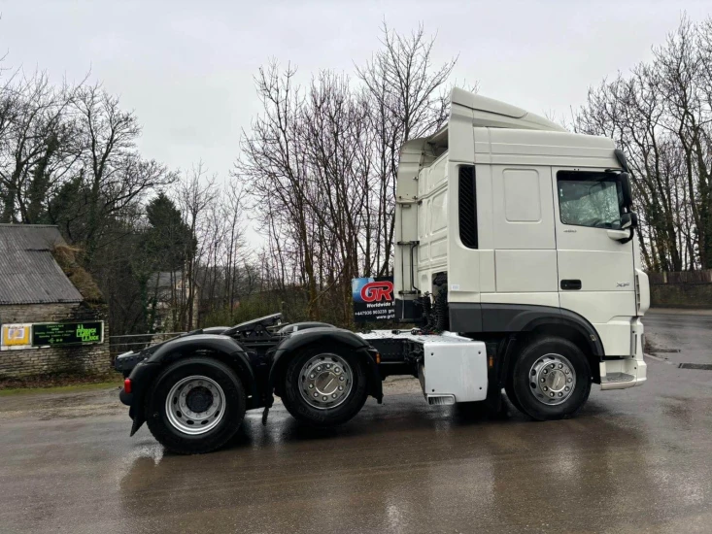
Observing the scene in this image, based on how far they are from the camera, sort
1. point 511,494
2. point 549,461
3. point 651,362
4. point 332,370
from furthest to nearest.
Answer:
point 651,362, point 332,370, point 549,461, point 511,494

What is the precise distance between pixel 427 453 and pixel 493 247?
251cm

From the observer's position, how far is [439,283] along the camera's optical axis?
24.7ft

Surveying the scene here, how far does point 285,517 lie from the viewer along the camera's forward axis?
4.21 metres

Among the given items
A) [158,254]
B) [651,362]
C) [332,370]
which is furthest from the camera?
[158,254]

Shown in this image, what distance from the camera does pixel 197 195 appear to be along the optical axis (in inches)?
1302

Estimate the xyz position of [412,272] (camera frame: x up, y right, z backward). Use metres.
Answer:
(-0.08, 0.84, -8.68)

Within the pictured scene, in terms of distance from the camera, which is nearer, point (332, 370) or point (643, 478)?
point (643, 478)

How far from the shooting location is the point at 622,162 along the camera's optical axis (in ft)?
23.2

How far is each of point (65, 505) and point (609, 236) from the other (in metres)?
6.26

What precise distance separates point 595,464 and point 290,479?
2.72 metres

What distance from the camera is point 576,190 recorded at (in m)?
7.01

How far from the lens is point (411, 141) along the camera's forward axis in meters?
8.56

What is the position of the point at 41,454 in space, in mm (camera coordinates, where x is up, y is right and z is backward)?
(-2023, -3388, -6238)

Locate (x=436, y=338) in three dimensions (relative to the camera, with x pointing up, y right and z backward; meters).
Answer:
(-0.86, 0.97, -7.00)

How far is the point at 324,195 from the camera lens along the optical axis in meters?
17.5

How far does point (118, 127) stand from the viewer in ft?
115

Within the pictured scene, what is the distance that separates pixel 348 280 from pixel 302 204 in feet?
8.72

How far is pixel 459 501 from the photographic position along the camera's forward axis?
4383 millimetres

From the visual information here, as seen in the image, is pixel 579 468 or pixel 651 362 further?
pixel 651 362

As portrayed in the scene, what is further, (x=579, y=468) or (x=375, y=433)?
(x=375, y=433)

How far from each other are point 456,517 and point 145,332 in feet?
95.9

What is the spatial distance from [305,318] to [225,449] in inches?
452
